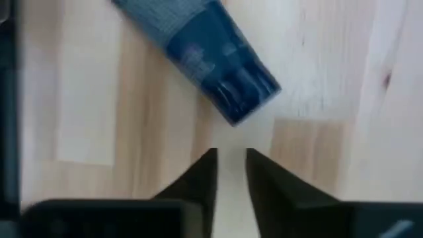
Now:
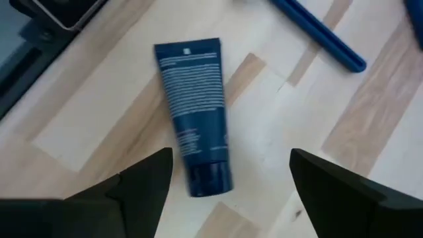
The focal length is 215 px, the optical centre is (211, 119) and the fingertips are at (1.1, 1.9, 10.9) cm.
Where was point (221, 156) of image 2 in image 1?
[244, 56]
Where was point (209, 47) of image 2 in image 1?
out of view
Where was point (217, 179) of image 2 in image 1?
[253, 81]
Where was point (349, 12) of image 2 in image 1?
out of view
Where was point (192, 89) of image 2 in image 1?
[166, 2]
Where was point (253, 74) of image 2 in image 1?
out of view
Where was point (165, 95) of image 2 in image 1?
[146, 34]
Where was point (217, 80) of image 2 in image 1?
out of view
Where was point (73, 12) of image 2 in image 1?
out of view
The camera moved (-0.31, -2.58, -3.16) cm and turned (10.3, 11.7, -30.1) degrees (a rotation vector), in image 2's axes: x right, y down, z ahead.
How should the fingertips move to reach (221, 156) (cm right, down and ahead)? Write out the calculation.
Match in image 1: (244, 56)
Lens distortion: small
Corrected for the turn = (244, 56) rotated by (-10.3, -11.7, 30.1) degrees = (217, 108)
Shift in y = 108 - 156 = -48 px
Pixels from centre = 108 - 119 = -11 px
Depth = (focal length * move down - pixels from centre * move ahead) / shift = (215 * (-2.58) - (-11) * (-3.16)) / (-48) = (-554.7 - 34.76) / (-48) = -589.46 / (-48) = 12.3 cm
Right of the camera = (x - centre x) * depth / focal length = (221 - 211) * 12.3 / 215 = 0.6 cm
Down from the camera = (y - centre y) * depth / focal length = (156 - 119) * 12.3 / 215 = 2.1 cm
Offset = (right, down, depth) - fingertips = (0.6, 2.1, 12.3) - (1.1, 1.9, 10.9) = (-0.5, 0.2, 1.4) cm
If I closed now, would that point be between the fingertips? maybe
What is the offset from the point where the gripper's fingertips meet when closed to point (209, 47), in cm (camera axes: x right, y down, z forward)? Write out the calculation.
Match in image 1: out of view, so can't triangulate
Estimated depth ≈ 14.0 cm
Right of the camera = (x - centre x) * depth / focal length = (209 - 211) * 14.0 / 215 = -0.1 cm
Down from the camera = (y - centre y) * depth / focal length = (47 - 119) * 14.0 / 215 = -4.7 cm
Offset = (right, down, depth) - fingertips = (-0.1, -4.7, 14.0) - (1.1, 1.9, 10.9) = (-1.2, -6.6, 3.1) cm
If I closed now, would that point be between the fingertips? no
